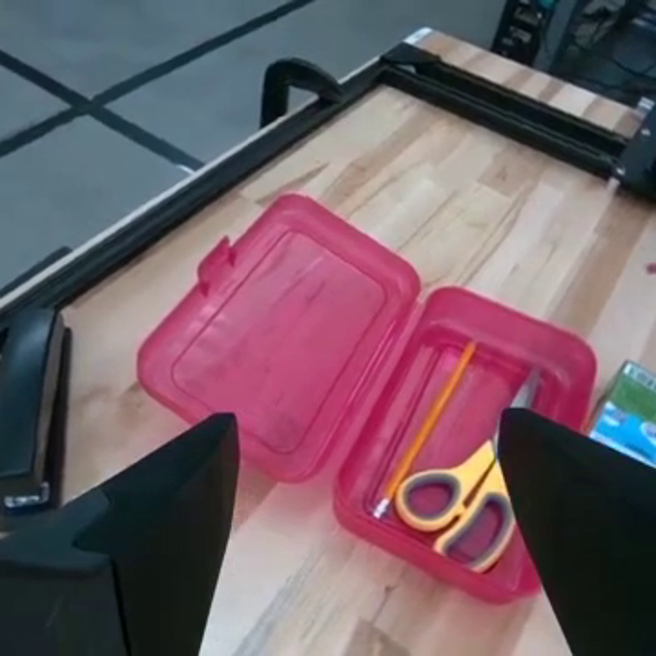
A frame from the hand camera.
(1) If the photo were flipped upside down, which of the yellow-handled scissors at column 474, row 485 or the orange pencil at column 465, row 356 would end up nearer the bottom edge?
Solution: The orange pencil.
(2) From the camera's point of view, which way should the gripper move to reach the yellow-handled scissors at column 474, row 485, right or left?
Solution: Right.
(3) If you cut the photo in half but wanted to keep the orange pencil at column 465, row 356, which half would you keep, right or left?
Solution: Right.
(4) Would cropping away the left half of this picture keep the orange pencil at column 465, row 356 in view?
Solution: Yes.
